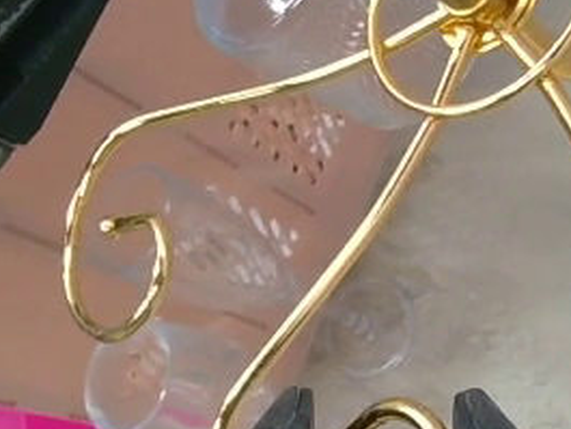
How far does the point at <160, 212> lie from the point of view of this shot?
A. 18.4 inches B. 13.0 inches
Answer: A
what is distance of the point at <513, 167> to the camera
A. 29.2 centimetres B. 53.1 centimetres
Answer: B
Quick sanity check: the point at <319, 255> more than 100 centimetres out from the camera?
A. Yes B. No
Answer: B
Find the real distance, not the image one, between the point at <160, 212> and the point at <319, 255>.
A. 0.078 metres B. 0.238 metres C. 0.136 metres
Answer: C
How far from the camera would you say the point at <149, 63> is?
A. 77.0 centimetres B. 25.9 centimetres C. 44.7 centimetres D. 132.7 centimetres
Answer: C
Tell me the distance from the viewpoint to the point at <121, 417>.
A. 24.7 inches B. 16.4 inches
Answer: B
